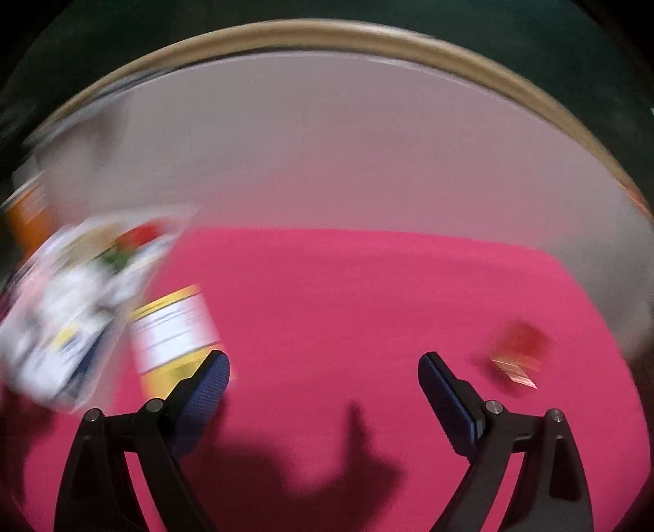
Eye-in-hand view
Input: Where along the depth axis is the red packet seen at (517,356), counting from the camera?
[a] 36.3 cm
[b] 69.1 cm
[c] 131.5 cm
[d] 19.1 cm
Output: d
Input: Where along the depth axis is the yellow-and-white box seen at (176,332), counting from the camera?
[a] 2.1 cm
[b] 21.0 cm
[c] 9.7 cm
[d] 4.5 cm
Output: b
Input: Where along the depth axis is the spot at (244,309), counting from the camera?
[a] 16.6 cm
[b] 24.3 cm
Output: b
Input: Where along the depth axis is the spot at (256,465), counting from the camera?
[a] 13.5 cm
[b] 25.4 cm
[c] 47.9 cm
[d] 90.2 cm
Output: a
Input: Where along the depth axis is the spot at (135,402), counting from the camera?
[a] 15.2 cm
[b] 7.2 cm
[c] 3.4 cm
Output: a
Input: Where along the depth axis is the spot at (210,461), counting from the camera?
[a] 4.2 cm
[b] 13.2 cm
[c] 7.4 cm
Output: b
